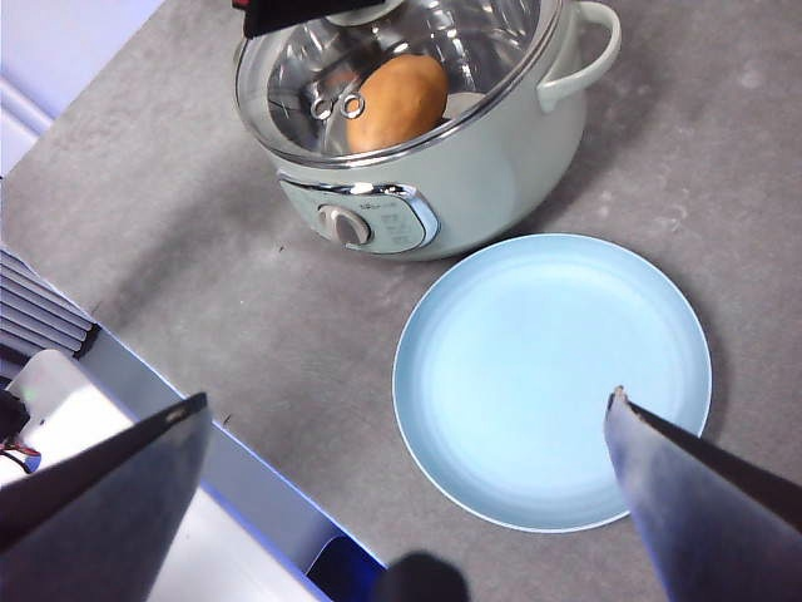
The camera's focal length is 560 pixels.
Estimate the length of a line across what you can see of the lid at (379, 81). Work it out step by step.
Actual size ~ 21.5 cm
Opposite edges: (242, 115), (547, 41)
Apparent size = sqrt((547 - 242)**2 + (115 - 41)**2) = 314 px
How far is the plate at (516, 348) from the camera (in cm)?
36.3
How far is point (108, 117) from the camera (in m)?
0.719
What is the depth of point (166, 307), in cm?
53.6
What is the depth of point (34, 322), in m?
1.474
